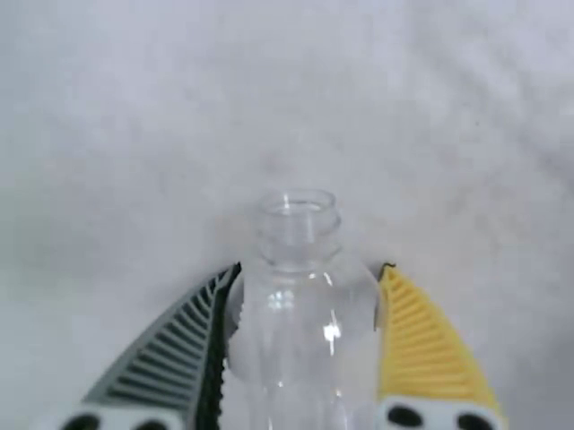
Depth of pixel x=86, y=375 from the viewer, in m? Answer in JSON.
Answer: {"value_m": 0.137}
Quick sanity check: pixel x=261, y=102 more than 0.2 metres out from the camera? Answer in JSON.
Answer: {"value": false}
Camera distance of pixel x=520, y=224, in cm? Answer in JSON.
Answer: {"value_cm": 12.0}
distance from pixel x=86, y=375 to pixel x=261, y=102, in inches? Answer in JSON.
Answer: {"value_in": 4.2}
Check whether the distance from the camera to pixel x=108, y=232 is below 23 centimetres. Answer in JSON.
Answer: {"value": true}
